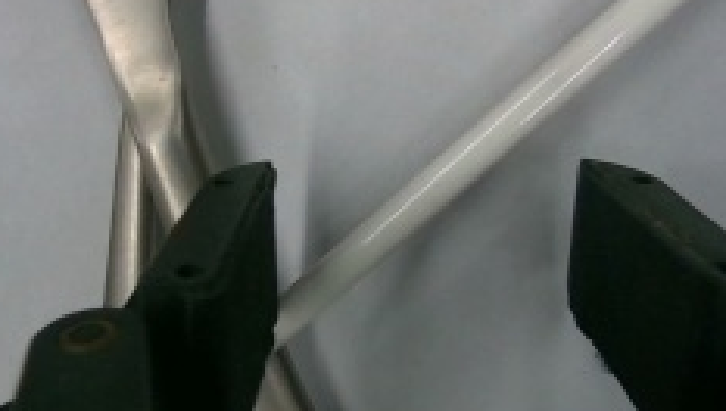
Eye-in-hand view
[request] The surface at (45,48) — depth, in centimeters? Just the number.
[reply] 12.3
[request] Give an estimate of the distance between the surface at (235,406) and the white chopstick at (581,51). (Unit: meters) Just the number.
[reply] 0.076
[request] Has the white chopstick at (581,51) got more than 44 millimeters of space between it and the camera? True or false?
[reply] True
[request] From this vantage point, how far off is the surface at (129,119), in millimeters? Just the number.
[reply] 112
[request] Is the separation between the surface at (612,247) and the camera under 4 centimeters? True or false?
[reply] False
